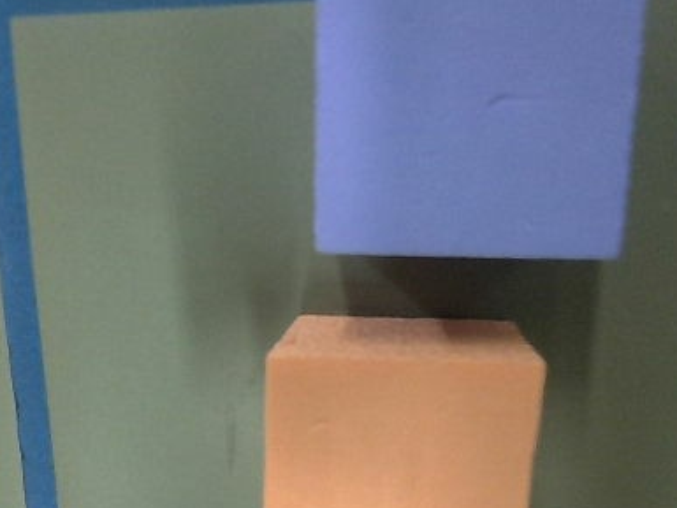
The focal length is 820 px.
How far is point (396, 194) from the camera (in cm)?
15.7
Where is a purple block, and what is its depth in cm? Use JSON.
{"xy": [479, 65], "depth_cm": 15.2}
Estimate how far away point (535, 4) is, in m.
0.149
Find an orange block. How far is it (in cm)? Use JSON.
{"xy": [403, 420], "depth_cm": 17.3}
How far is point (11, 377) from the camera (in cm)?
23.7
